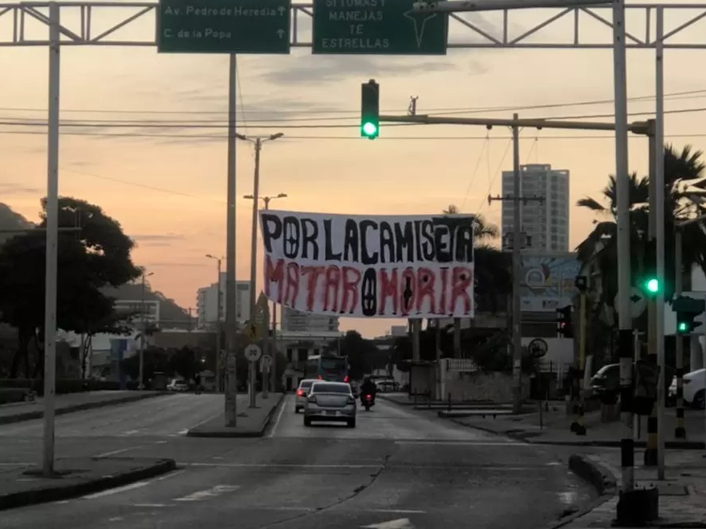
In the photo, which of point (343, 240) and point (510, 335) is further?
point (510, 335)

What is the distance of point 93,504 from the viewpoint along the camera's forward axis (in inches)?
677

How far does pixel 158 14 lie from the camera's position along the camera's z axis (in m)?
22.3

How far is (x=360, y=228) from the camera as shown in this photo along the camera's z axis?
120 ft

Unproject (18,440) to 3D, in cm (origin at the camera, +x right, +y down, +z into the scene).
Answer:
(-891, 470, 3309)

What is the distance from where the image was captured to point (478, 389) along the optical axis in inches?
2986

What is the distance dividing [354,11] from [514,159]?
30.6 metres

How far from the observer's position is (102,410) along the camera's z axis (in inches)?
2283

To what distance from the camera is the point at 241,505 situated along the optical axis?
1725 centimetres

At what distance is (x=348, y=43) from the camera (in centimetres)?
2192

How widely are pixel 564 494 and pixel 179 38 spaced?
10.4m

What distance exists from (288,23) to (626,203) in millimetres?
7636

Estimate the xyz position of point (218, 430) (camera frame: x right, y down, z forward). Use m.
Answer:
(-3.97, 4.91, 36.60)

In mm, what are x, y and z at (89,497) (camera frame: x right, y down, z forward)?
(-3889, 3440, 18307)

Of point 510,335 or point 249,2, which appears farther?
point 510,335

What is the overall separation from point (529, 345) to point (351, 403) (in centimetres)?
651

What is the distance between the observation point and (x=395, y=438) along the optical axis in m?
36.0

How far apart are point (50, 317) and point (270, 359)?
4591 centimetres

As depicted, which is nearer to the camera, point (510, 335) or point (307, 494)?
point (307, 494)

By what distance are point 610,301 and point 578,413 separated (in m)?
9.58

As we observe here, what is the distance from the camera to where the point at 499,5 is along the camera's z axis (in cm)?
1690

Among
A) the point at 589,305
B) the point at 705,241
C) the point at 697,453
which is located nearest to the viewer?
the point at 697,453

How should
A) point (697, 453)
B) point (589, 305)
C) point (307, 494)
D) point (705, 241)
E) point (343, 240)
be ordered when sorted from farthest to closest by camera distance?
point (589, 305)
point (705, 241)
point (343, 240)
point (697, 453)
point (307, 494)
